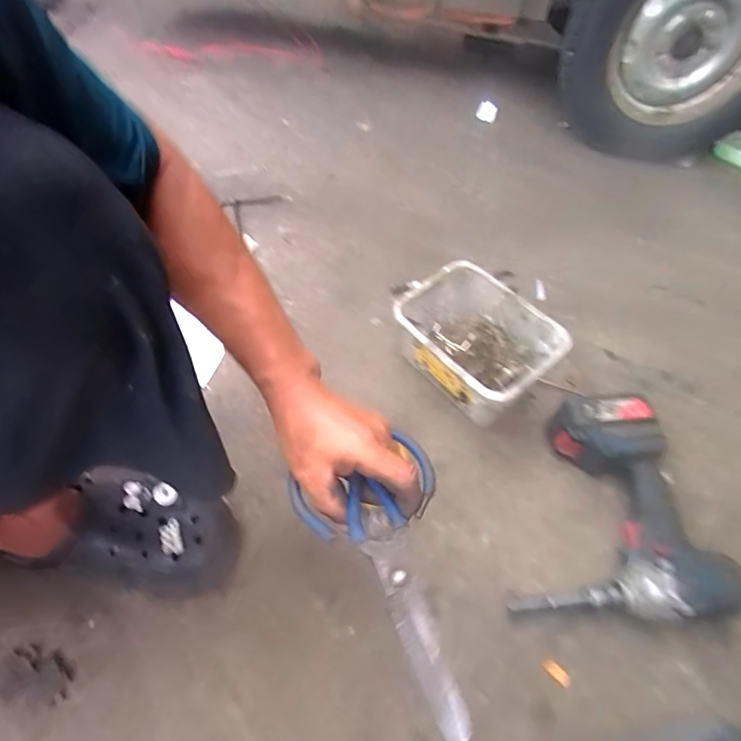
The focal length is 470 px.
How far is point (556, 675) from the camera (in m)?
0.438
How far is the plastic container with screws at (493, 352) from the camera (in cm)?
60.8
